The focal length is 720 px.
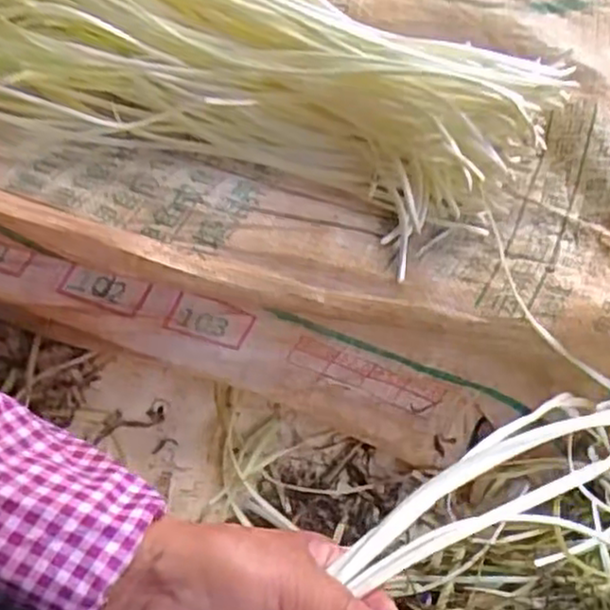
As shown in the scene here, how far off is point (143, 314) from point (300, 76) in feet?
0.688

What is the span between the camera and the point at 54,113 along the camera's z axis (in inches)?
23.32

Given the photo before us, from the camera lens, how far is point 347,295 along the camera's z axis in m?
0.498

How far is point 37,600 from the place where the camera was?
30.0cm

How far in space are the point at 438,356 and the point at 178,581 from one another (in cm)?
27.9

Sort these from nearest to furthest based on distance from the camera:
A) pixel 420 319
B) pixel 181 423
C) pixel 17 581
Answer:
pixel 17 581
pixel 420 319
pixel 181 423

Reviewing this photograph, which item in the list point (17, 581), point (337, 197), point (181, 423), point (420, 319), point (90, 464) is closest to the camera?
point (17, 581)

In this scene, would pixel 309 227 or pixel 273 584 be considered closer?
pixel 273 584

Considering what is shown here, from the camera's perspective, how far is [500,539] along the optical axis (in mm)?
518

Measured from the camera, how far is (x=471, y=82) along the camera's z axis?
0.491 meters

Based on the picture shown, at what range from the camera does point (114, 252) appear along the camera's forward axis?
52.6 centimetres

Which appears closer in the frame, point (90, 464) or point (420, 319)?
point (90, 464)

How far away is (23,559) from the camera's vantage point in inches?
11.77

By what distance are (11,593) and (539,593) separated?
0.347 metres

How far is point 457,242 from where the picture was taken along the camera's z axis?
0.511 m

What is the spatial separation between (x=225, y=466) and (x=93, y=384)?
5.35 inches

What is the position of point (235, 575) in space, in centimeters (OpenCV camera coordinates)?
(-2.8, 11.4, 30.7)

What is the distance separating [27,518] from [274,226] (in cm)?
28.2

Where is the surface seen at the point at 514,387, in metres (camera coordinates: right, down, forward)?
(0.159, 0.062, 0.530)

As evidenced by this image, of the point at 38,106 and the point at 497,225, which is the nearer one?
the point at 497,225

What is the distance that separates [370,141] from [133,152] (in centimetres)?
18.2

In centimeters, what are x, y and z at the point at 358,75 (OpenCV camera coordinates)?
(4.0, -16.0, 51.7)

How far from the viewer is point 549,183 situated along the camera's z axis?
532mm
